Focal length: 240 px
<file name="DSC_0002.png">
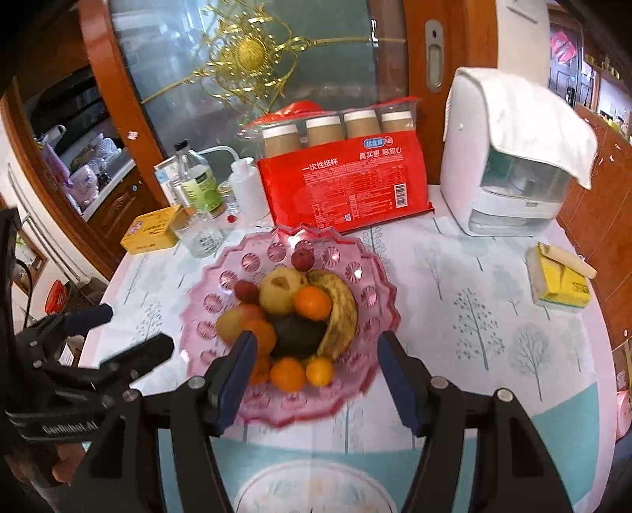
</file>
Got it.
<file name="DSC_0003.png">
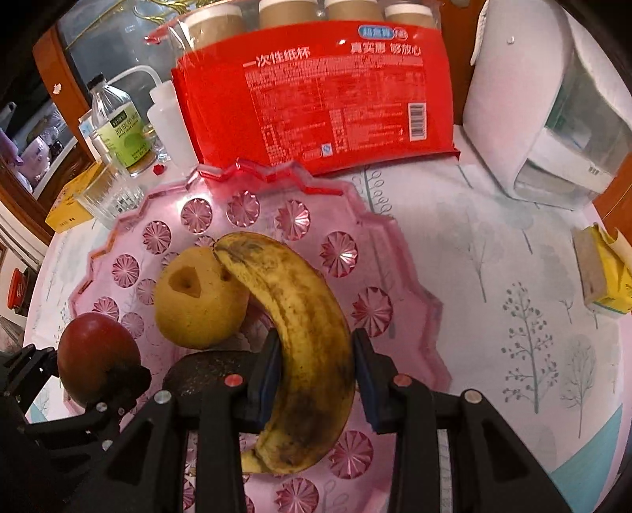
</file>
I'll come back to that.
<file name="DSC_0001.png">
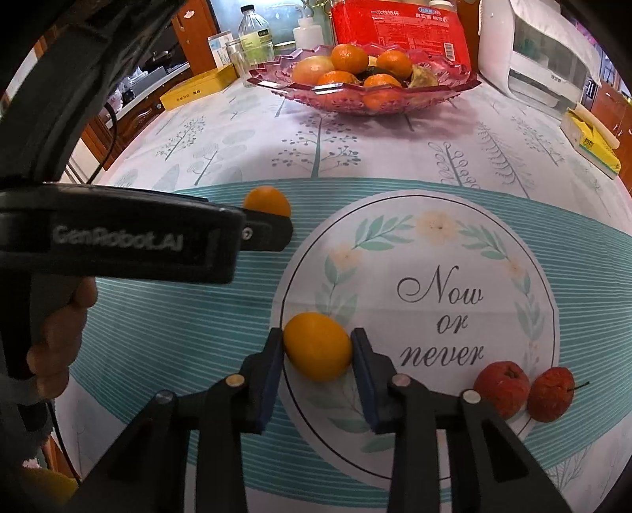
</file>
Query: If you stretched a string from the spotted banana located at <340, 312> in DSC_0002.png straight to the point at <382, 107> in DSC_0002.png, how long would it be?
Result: 33.3 centimetres
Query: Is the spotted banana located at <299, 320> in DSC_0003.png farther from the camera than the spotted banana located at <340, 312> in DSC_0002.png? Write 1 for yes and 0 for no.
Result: 0
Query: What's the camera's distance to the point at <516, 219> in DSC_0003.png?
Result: 21.0 centimetres
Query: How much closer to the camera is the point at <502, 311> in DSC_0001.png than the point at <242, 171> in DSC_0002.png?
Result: 29.2 centimetres
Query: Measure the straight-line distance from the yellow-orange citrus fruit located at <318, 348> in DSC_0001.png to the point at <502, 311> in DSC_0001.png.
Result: 12.0 centimetres
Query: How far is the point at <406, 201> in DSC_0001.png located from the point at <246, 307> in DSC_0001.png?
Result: 13.8 centimetres
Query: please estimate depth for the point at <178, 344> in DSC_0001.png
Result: 14.2 centimetres
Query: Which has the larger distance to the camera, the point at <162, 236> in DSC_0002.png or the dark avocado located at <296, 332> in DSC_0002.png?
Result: the point at <162, 236> in DSC_0002.png
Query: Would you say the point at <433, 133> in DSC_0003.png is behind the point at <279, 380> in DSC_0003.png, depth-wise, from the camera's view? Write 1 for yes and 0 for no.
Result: 1
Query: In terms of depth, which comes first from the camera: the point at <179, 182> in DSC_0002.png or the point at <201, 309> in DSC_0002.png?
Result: the point at <201, 309> in DSC_0002.png
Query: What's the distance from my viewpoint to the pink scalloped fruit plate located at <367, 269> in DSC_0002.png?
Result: 30.8 centimetres
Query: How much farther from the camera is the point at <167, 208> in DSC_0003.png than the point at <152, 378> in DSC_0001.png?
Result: 4.3 centimetres
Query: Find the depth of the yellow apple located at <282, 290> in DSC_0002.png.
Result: 30.4 centimetres
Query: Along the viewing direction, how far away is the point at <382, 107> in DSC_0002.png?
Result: 32.2 centimetres
